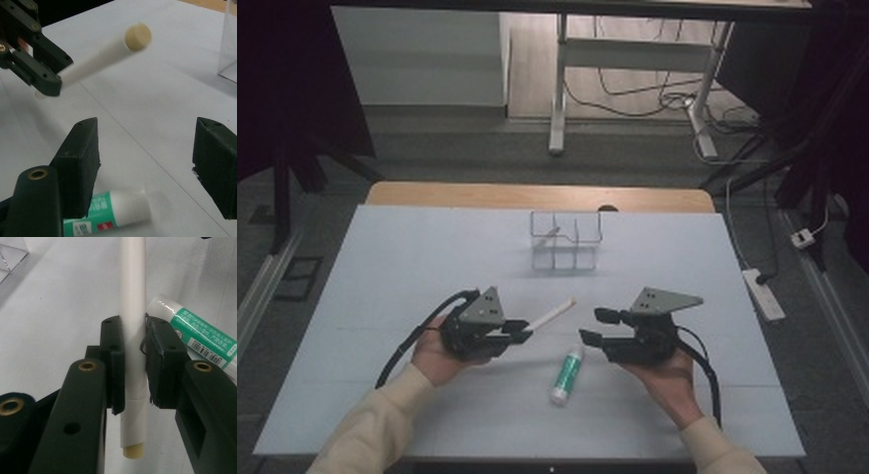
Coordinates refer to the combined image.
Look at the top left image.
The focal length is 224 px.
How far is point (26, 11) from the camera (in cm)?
18.0
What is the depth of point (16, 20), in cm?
17.3
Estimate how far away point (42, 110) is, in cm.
28.5
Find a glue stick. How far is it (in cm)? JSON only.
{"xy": [108, 216], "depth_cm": 15.2}
